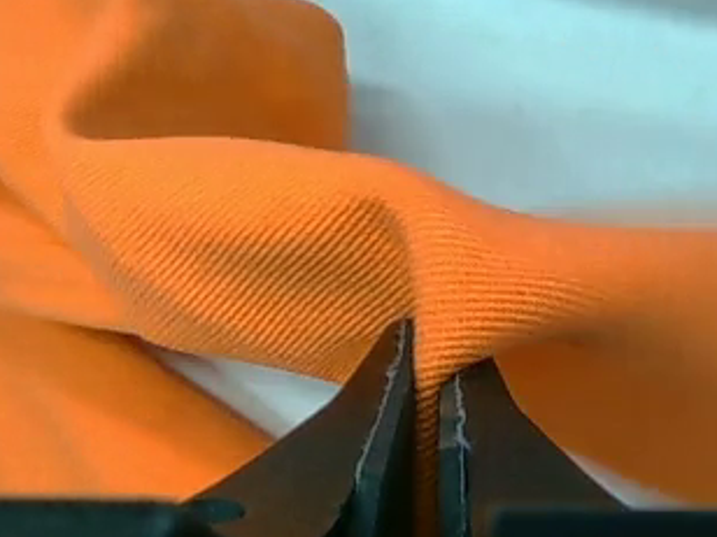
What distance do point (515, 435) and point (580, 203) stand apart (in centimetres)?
24.1

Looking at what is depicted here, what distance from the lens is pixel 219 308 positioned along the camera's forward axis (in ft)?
0.58

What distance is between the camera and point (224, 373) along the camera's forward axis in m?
0.36

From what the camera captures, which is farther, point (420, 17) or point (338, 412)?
point (420, 17)

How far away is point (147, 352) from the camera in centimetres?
37.4

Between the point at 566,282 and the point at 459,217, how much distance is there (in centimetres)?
1.9

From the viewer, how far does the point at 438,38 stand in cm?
35.5

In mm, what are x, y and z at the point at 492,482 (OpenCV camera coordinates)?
(12, 20, 83)

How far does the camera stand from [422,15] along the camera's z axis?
0.36m

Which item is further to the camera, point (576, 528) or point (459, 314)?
point (459, 314)

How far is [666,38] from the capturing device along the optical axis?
323 millimetres

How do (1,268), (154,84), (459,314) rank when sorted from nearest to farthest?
(459,314), (154,84), (1,268)

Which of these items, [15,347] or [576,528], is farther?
[15,347]

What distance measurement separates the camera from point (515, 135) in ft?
1.10

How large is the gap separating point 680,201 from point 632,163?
0.02 m

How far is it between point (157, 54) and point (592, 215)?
0.522ft

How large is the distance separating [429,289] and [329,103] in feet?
0.61

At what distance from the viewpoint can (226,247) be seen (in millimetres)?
166

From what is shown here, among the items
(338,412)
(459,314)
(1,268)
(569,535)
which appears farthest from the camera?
(1,268)

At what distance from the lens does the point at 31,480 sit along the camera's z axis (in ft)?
1.24

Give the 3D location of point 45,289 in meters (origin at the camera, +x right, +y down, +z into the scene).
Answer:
(-0.111, 0.007, 0.344)

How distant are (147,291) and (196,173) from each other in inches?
1.05

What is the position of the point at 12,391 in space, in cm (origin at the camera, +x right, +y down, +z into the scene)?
(-13.8, 5.0, 38.8)
